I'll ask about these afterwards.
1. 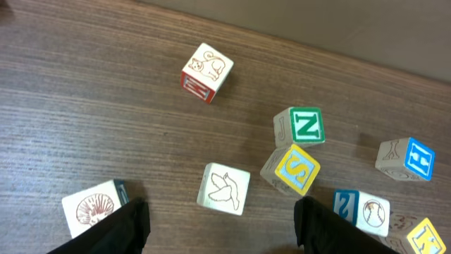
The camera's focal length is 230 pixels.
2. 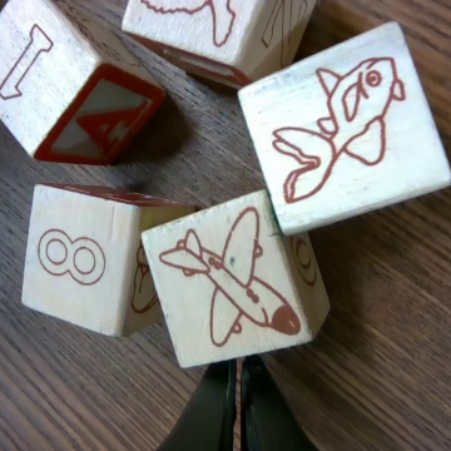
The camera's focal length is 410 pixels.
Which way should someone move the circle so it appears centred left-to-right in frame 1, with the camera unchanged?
Left.

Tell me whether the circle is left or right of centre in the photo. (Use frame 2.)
Left.

